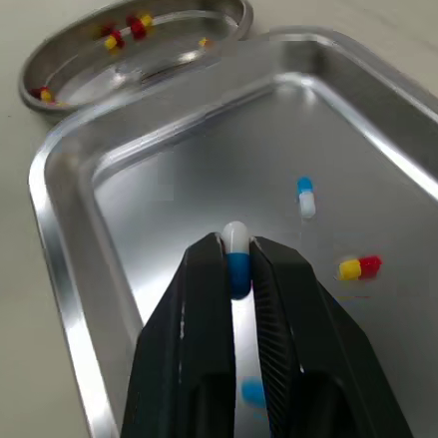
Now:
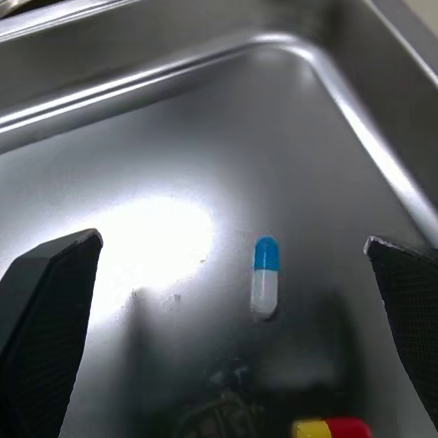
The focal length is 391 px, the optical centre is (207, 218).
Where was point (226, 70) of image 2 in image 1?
[260, 100]
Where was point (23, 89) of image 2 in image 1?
[143, 126]
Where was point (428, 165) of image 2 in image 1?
[390, 125]
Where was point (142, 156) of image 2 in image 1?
[218, 154]
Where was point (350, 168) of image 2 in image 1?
[346, 139]
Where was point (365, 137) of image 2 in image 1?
[352, 121]
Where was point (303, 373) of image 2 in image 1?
[339, 243]
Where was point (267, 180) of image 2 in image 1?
[297, 154]
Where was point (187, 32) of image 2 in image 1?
[233, 81]
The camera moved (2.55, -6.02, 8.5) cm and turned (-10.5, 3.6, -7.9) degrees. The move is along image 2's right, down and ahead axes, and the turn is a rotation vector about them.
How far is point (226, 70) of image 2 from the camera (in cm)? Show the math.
Same point in image 1: (260, 100)
Lens distortion: small
With the camera's turn undone = (260, 100) rotated by (10.5, -3.6, 7.9) degrees = (260, 25)
Disparity in y = 25 - 70 = -45 px
Pixels from centre = 25 - 218 = -193 px
Depth = (focal length · move down - pixels from centre · move ahead) / disparity = (391 · (-6.02) - (-193) · 8.5) / (-45) = (-2353.82 - (-1640.5)) / (-45) = -713.32 / (-45) = 15.9 cm
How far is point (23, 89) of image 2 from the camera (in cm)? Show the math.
Same point in image 1: (143, 126)
Lens distortion: small
With the camera's turn undone = (143, 126) rotated by (10.5, -3.6, 7.9) degrees = (132, 34)
Disparity in x = 132 - 23 = 109 px
Pixels from centre = 132 - 207 = -75 px
Depth = (focal length · move right - pixels from centre · move ahead) / disparity = (391 · 2.55 - (-75) · 8.5) / 109 = (997.05 - (-637.5)) / 109 = 1634.55 / 109 = 15.0 cm
